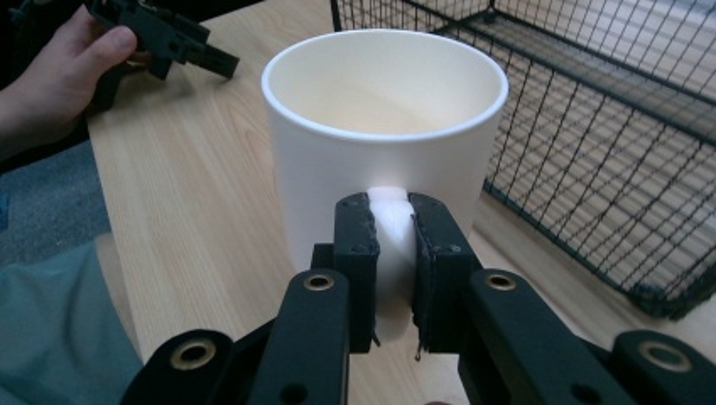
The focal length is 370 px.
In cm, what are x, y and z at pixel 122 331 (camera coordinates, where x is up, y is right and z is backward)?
(-11.8, -21.4, -33.1)

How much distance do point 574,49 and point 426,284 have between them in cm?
39.1

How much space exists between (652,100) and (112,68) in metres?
0.487

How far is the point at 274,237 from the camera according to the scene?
0.252m

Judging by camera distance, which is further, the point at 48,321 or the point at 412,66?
the point at 48,321

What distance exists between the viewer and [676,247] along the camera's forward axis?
214mm

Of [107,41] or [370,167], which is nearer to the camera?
[370,167]

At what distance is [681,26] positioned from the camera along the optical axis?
0.371 m

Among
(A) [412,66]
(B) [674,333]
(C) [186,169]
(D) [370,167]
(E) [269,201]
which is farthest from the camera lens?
(C) [186,169]

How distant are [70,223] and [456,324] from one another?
1.464 meters

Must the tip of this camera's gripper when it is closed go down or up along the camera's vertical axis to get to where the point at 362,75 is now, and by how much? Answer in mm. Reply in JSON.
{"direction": "up", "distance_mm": 65}

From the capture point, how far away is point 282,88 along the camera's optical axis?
0.454 ft

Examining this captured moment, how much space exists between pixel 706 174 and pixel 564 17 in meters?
0.246

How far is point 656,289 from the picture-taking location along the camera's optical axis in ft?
0.632

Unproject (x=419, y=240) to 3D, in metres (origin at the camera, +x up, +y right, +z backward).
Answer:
(-0.008, 0.014, -0.080)

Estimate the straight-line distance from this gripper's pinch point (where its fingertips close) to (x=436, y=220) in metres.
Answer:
0.030

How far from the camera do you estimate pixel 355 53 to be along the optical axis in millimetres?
163

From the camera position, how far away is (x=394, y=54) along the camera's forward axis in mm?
164

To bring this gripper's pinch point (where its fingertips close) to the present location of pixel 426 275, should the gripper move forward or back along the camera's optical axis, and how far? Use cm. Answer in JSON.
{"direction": "back", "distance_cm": 3.6}

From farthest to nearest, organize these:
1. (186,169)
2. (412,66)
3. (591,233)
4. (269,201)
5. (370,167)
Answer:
1. (186,169)
2. (269,201)
3. (591,233)
4. (412,66)
5. (370,167)

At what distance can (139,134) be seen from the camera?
34.7 centimetres

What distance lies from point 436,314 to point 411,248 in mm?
15

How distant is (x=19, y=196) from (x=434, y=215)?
1717mm

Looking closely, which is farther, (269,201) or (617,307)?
(269,201)

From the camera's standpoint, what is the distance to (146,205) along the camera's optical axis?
286mm

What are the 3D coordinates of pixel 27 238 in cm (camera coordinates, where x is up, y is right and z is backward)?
(-11.7, -105.2, -116.3)

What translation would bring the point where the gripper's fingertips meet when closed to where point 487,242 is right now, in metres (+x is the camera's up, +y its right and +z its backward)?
(-0.019, 0.073, -0.120)
